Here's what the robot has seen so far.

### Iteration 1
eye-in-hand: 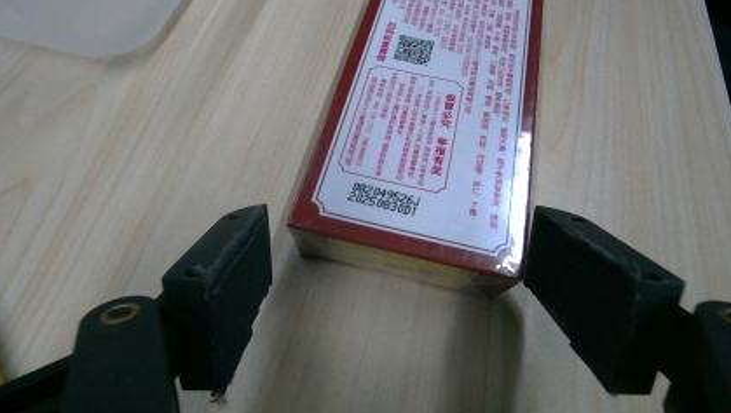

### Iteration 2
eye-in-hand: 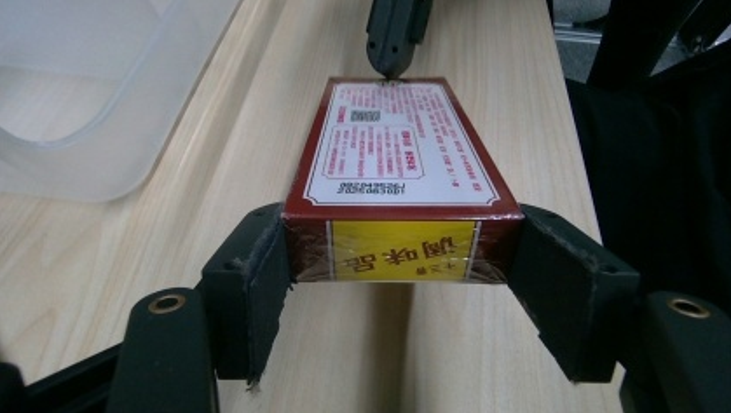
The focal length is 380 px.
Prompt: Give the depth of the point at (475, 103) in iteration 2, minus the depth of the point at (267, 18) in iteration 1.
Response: 6.2 centimeters.

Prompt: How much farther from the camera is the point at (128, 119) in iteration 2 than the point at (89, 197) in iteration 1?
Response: 3.6 centimeters.

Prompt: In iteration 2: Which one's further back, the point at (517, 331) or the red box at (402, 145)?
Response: The point at (517, 331).

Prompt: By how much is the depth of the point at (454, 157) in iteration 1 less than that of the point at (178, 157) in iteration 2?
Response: 9.1 centimeters.

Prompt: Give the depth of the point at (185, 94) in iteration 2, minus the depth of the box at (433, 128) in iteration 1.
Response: 9.6 centimeters.

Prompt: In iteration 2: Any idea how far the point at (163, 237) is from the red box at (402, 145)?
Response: 12.5 centimeters.

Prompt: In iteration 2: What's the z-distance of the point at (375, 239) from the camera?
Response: 8.8 centimeters.

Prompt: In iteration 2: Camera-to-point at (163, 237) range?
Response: 17.4 centimeters.

